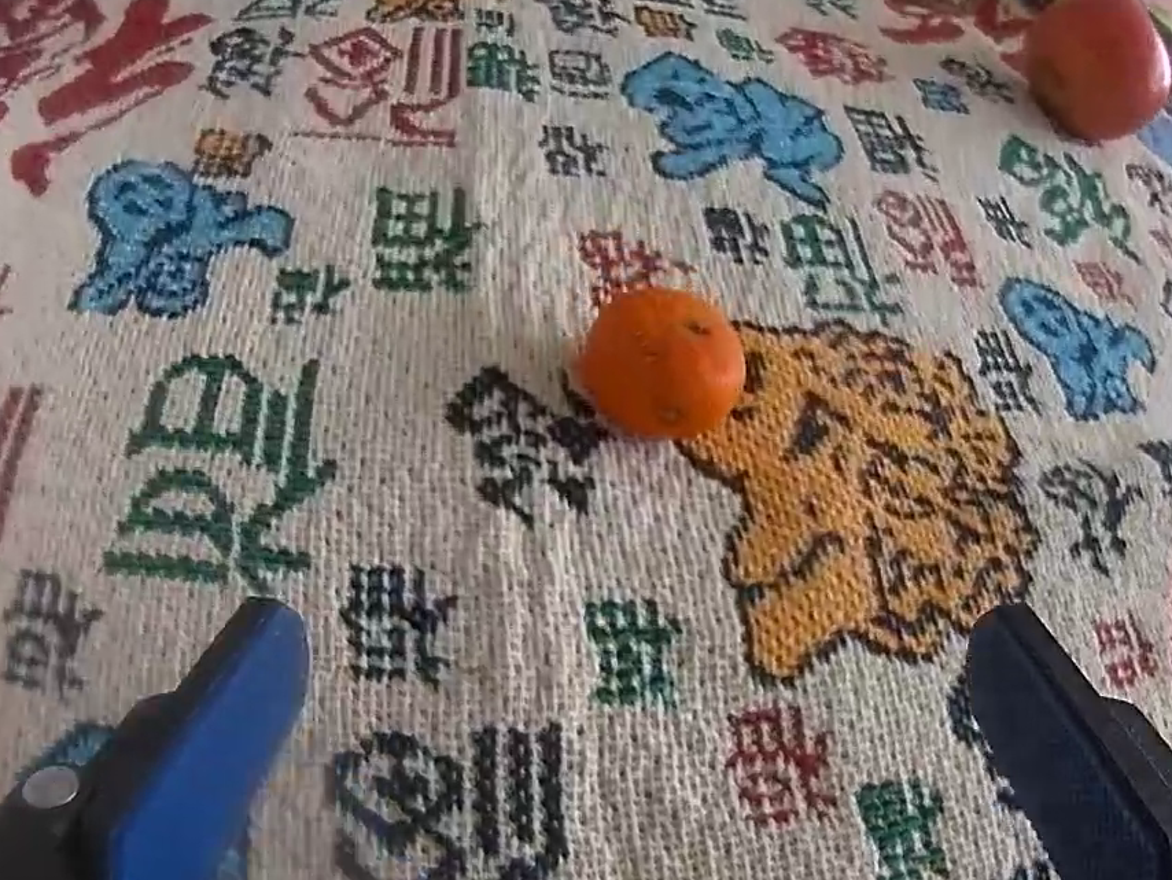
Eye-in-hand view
(1) In an unaltered print of this photo, which half, right or left, should you tell a friend to check for the bigger red fruit at (1097, 62)?
[A] right
[B] left
Solution: [A]
(2) If the orange tiger motif were pushed directly toward the centre of the photo, which way would it move in the image, right or left?
[A] left
[B] right
Solution: [A]
(3) Cutting away the image from the top down, is the orange tiger motif gone before the bigger red fruit at (1097, 62)?
[A] no
[B] yes
Solution: [A]
(4) For the mandarin at (659, 363) and the bigger red fruit at (1097, 62) to be equally far from the camera by moving only the mandarin at (659, 363), should the mandarin at (659, 363) go toward the camera or away from the camera?
[A] away from the camera
[B] toward the camera
Solution: [A]
(5) If you swept your gaze across the photo from one side edge to the other, which edge, right or left, should you start from to reach the orange tiger motif as early as possible?
[A] right
[B] left
Solution: [A]
(6) Rejecting the object shown lower in the frame, which of the bigger red fruit at (1097, 62) or the mandarin at (659, 363) would be chosen?
[A] the mandarin
[B] the bigger red fruit
Solution: [B]
